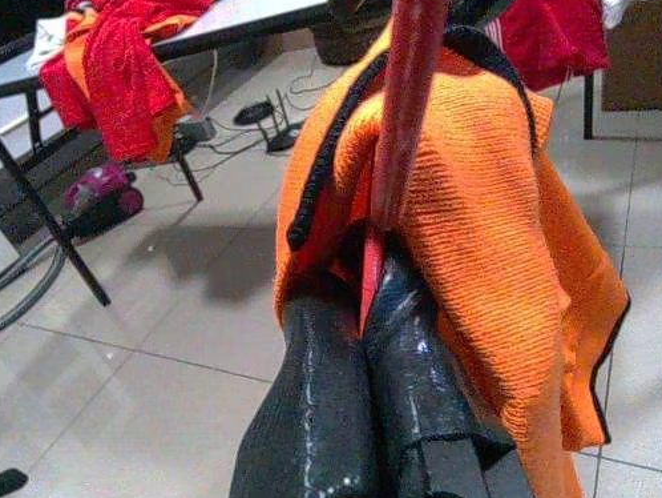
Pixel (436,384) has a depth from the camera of 6.7 cm.
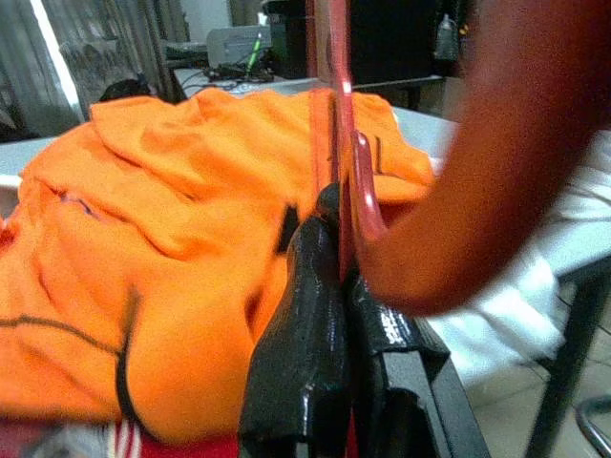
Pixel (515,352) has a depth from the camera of 20.2 cm.
